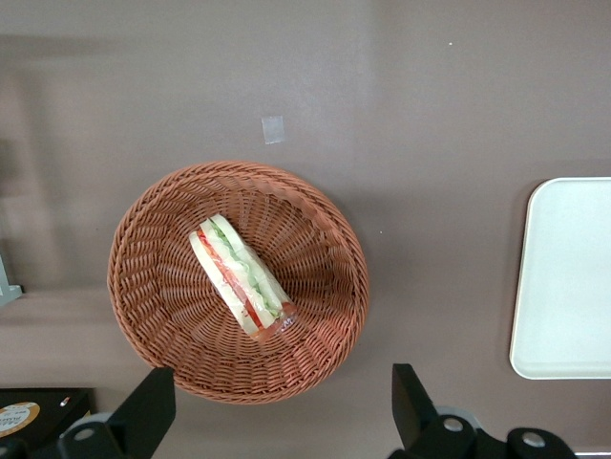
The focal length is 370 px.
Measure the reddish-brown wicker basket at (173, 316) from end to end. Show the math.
Real span ≈ 29.7 cm
Edges: (108, 282), (368, 282)
Span in pixels = 368 − 108 = 260 px
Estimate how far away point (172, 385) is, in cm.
14.7
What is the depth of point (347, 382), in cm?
50.6
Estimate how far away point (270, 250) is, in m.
0.455
